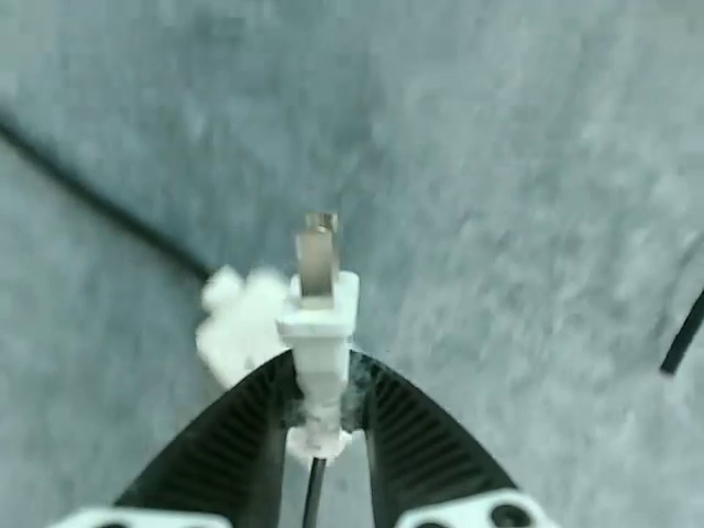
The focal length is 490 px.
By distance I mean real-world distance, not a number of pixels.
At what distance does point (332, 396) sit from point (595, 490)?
9.7cm

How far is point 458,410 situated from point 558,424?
31 millimetres

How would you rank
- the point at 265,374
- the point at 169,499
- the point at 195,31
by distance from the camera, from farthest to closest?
the point at 195,31 → the point at 265,374 → the point at 169,499

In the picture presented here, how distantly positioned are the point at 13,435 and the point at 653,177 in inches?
8.14

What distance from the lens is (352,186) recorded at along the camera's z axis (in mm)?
148

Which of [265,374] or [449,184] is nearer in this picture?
[265,374]

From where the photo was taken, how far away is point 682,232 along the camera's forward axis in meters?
0.150

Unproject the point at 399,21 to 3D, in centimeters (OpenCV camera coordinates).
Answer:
(1.0, -7.1, 14.5)

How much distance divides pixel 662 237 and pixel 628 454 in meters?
0.067

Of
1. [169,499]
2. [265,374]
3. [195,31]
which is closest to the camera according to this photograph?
[169,499]

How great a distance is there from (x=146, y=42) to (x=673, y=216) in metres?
0.163

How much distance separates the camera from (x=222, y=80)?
5.69 inches

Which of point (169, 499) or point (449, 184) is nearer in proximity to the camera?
point (169, 499)

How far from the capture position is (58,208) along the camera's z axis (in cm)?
14.6

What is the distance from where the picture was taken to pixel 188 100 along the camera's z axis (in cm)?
14.5

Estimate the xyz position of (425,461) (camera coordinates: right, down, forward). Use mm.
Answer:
(11, 35, 89)

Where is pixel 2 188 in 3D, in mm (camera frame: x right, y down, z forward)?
(-106, -22, 146)

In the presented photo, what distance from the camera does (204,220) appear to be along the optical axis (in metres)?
0.147

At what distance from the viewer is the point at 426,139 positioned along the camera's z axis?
14.7 centimetres

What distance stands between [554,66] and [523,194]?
0.038 m

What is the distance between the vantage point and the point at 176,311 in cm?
14.9

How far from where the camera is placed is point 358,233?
14.9 cm

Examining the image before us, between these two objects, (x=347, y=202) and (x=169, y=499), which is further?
(x=347, y=202)
